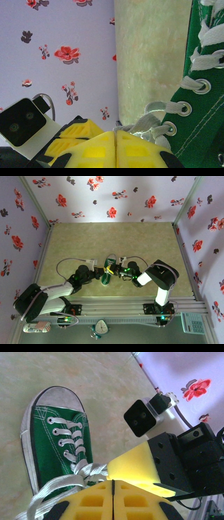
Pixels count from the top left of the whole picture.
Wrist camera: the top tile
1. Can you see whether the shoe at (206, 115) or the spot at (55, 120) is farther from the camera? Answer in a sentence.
The spot at (55, 120) is further.
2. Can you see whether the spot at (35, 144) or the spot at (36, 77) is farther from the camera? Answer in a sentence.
The spot at (36, 77) is further.
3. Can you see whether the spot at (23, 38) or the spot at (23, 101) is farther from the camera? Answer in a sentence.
The spot at (23, 38) is further.
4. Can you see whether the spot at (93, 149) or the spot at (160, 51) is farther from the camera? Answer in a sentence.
The spot at (160, 51) is further.
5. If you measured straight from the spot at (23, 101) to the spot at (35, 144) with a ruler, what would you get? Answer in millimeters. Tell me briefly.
52 millimetres
